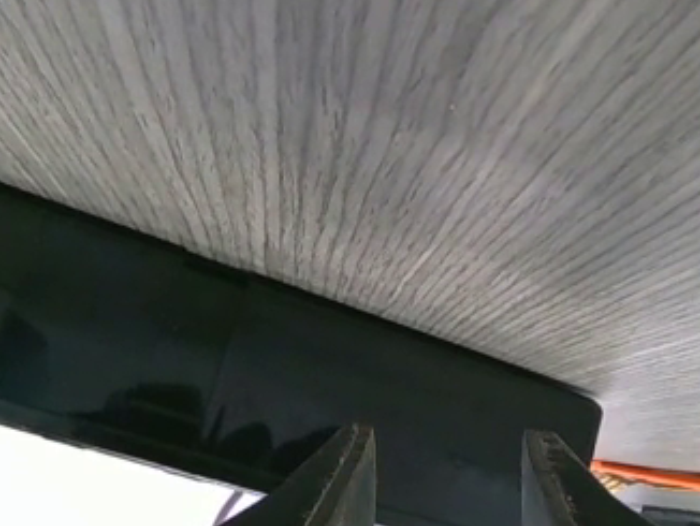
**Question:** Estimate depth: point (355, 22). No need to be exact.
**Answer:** around 88 mm

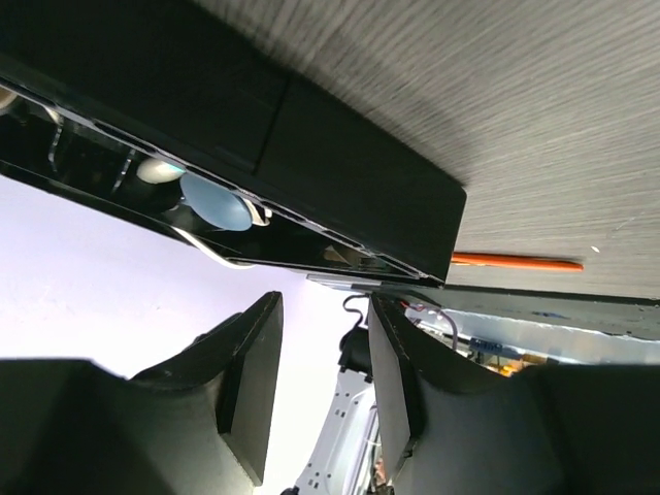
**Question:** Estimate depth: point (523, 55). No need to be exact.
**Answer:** around 109 mm

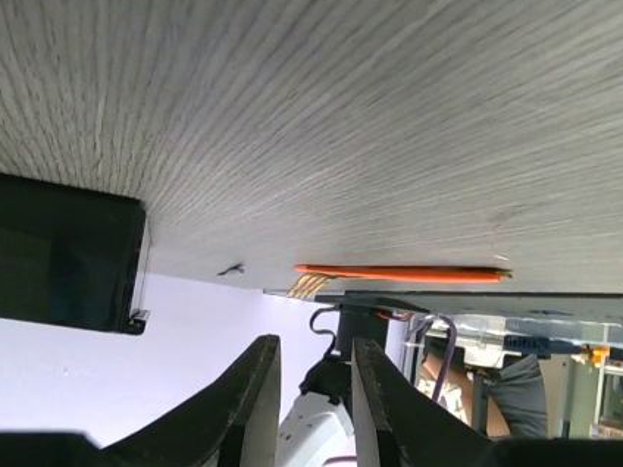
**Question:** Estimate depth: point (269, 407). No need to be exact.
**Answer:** around 119 mm

